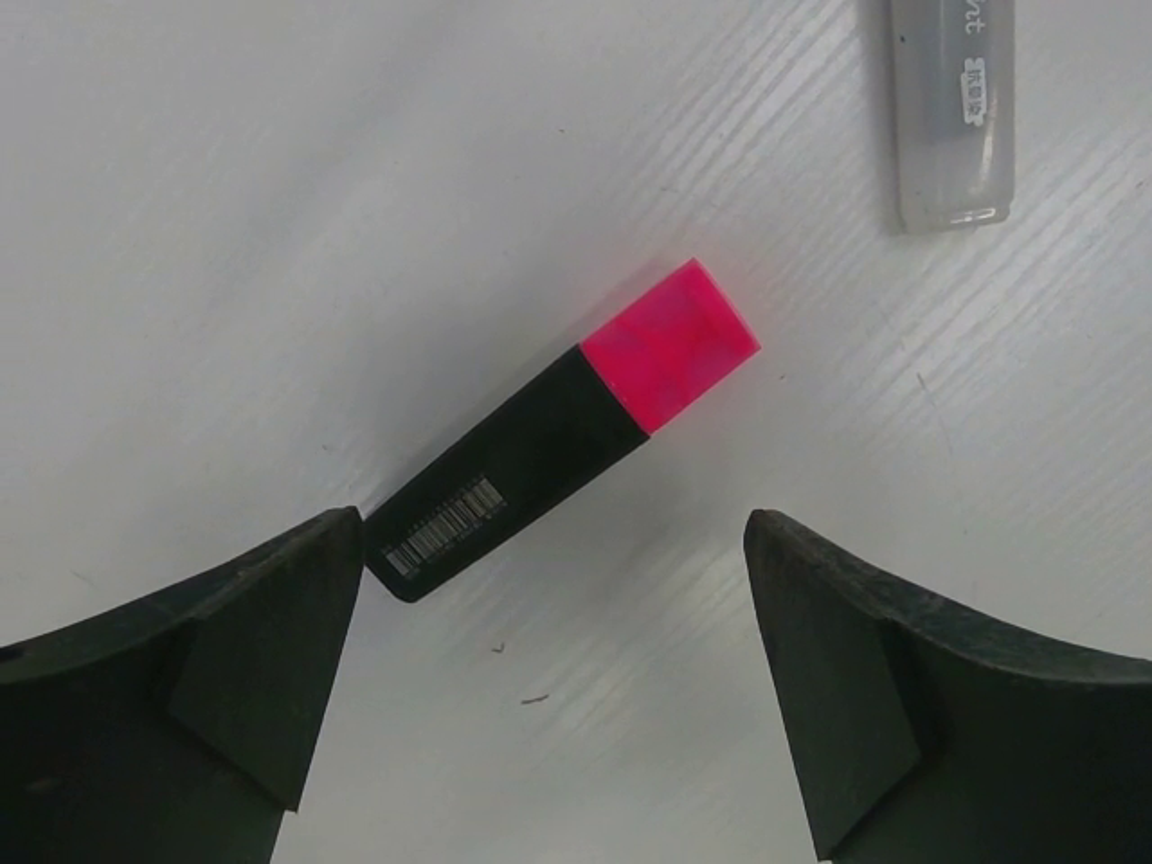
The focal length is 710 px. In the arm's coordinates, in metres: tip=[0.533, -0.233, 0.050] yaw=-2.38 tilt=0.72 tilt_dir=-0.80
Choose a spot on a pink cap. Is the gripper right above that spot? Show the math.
Pink cap: pixel (670, 344)
Where the gripper would land: (556, 501)
Error right in the picture ~ 0.025 m
Error up in the picture ~ 0.037 m
Picture right, in the arm's axes = (cos(yaw), sin(yaw)) = (cos(-2.38), sin(-2.38)) = (-0.724, -0.690)
Picture up, in the arm's axes = (-sin(yaw), cos(yaw)) = (0.690, -0.724)
Move = error right * picture right + error up * picture up = 0.025 * (-0.724, -0.690) + 0.037 * (0.690, -0.724) = (0.007, -0.044) m
Goal = tip + move = (0.533, -0.233) + (0.007, -0.044) = (0.540, -0.277) m
Length of the move = sqrt(0.007**2 + (-0.044)**2) = 0.045 m
Lined up (within 0.02 m)? 0.045 >= 0.02, so no
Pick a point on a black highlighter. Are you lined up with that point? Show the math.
Black highlighter: pixel (504, 477)
Where the gripper would land: (556, 501)
Error right in the picture ~ -0.012 m
Error up in the picture ~ 0.006 m
Picture right, in the arm's axes = (cos(yaw), sin(yaw)) = (cos(-2.38), sin(-2.38)) = (-0.724, -0.690)
Picture up, in the arm's axes = (-sin(yaw), cos(yaw)) = (0.690, -0.724)
Move = error right * picture right + error up * picture up = -0.012 * (-0.724, -0.690) + 0.006 * (0.690, -0.724) = (0.013, 0.004) m
Goal = tip + move = (0.533, -0.233) + (0.013, 0.004) = (0.546, -0.229) m
Length of the move = sqrt(0.013**2 + 0.004**2) = 0.014 m
Lined up (within 0.02 m)? 0.014 < 0.02, so yes
